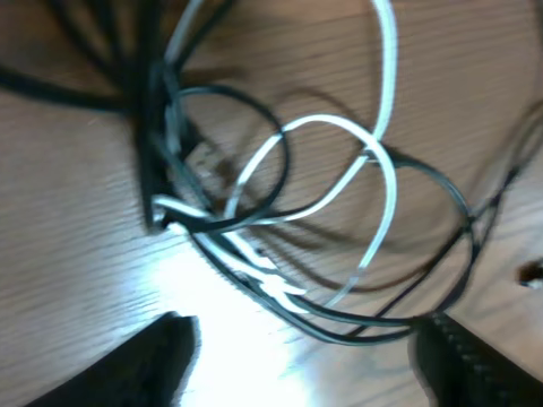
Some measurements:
> What's the difference between how far the spot at 208,256 is and how far the spot at 40,182 is from the camera? Report lengths in centimeters.
3.2 centimetres
> Could you estimate how far the spot at 26,29 is from the camera? Report lengths in centimeters.
15.1 centimetres
> Has the spot at 137,251 got more than 13 centimetres of space between it and the camera?
Yes
> Need depth of the spot at 359,95 from the camera. Report lengths in centimeters.
20.1 centimetres
> I need the actual distance from the spot at 259,114 to the spot at 26,29, not the on-screen one. Report lengths in centimeters.
9.8 centimetres
